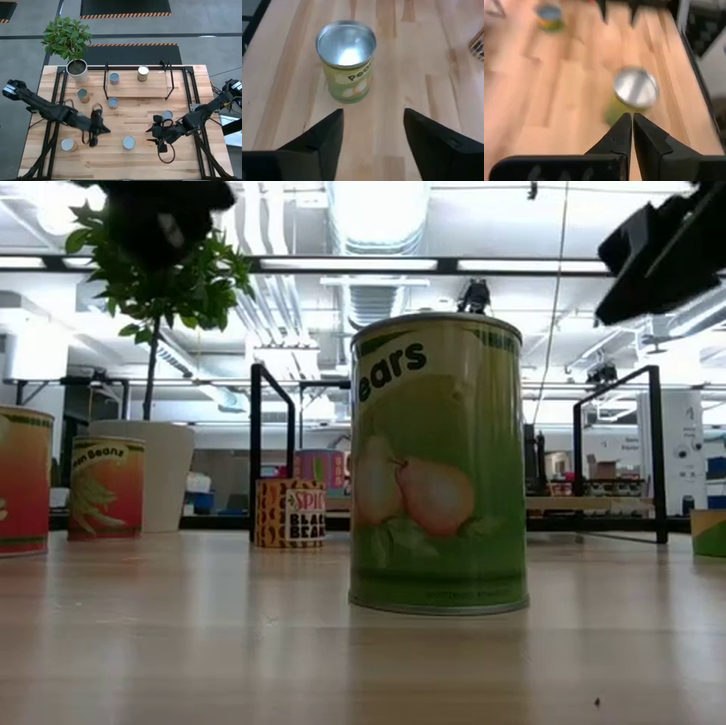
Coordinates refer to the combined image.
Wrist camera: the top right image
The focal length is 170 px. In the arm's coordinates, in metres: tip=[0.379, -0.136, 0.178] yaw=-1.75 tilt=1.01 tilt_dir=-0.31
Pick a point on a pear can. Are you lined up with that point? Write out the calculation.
Pear can: at (637, 89)
Spot straight below the gripper: (599, 176)
Offset right in the picture ≈ 0.036 m
Offset up in the picture ≈ 0.094 m
Picture right, in the arm's axes = (cos(yaw), sin(yaw)) = (cos(-1.75), sin(-1.75)) = (-0.178, -0.984)
Picture up, in the arm's axes = (-sin(yaw), cos(yaw)) = (0.984, -0.178)
Move = offset right · picture right + offset up · picture up = 0.036 · (-0.178, -0.984) + 0.094 · (0.984, -0.178) = (0.086, -0.052) m
Target = tip + move = (0.379, -0.136) + (0.086, -0.052) = (0.465, -0.188) m
Length of the move = √(0.086² + (-0.052)²) = 0.100 m
Lined up (within 0.02 m)? 0.100 ≥ 0.02, so no
